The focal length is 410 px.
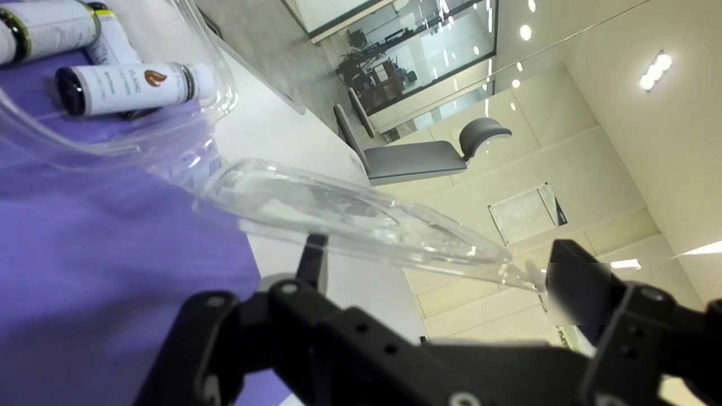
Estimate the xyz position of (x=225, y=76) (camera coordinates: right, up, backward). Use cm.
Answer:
(-13.8, 12.9, -41.6)

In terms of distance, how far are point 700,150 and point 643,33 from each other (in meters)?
1.061

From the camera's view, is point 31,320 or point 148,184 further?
point 148,184

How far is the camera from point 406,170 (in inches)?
57.85

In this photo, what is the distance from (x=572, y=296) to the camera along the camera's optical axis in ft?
0.470

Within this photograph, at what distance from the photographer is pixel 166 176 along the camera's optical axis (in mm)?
269

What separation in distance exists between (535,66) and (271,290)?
5886mm

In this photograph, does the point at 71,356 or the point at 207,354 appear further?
the point at 71,356

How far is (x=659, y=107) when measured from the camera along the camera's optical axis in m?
3.598

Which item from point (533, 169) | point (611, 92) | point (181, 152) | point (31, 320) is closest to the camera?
point (31, 320)

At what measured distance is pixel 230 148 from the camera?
1.225 ft

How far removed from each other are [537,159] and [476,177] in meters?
0.700

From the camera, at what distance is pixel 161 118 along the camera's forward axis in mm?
282

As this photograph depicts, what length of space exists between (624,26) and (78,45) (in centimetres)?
442.9

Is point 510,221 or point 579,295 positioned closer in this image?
point 579,295

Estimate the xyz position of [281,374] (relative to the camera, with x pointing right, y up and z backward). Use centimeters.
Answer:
(-2.3, -4.7, -11.5)

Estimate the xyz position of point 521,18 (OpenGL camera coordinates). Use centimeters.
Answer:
(197.6, 233.3, -518.8)

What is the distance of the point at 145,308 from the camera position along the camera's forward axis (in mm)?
211

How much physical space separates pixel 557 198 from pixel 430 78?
2.532 m

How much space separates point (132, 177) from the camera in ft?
0.785

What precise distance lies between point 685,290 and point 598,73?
2.377 meters

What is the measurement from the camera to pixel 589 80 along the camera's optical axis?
4542 mm

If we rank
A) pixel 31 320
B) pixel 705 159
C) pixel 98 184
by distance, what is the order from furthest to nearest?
pixel 705 159 > pixel 98 184 > pixel 31 320
